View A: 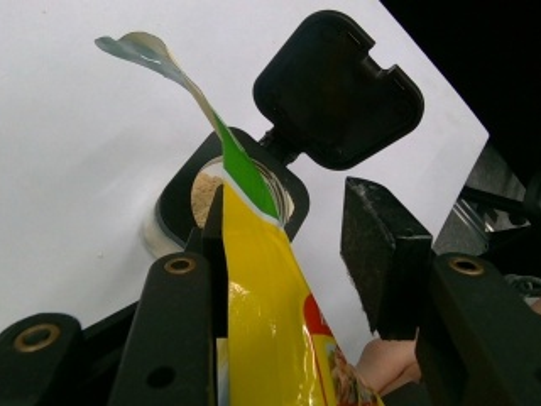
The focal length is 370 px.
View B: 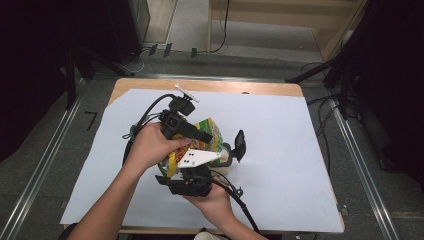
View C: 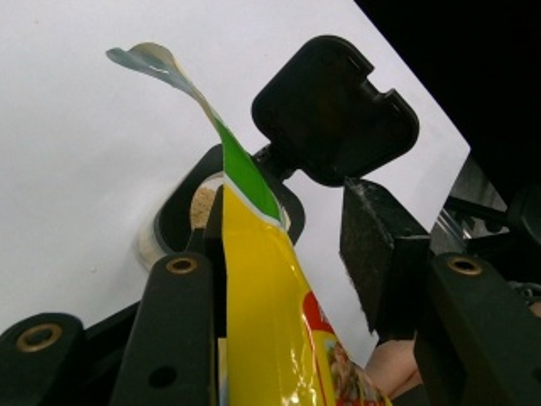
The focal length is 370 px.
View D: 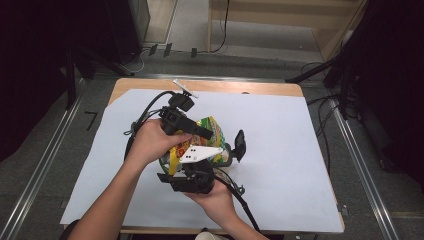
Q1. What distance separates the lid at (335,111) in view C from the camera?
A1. 0.186 m

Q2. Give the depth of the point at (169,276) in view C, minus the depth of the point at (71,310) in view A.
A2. -0.154 m

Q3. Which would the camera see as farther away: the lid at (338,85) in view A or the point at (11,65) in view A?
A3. the point at (11,65) in view A

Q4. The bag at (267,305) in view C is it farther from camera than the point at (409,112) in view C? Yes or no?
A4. no

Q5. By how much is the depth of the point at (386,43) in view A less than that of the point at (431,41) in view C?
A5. 0.590 m

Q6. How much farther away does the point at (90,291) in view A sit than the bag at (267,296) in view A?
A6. 0.151 m

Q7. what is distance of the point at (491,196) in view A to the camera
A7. 1.354 m

